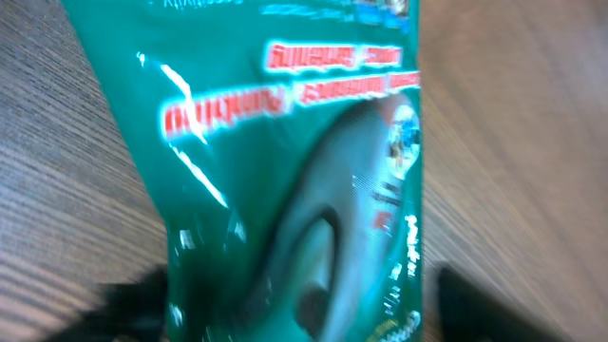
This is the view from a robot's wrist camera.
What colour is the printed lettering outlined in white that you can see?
The lettering outlined in white is red.
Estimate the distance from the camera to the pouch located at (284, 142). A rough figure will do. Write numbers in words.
ten centimetres
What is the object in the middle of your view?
It is a shiny plastic packet with printing on it.
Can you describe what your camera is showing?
A blurry close-up shows a glossy teal packet with red and white lettering on a brown, wood-grained surface, with dark blurred shapes at the lower edges.
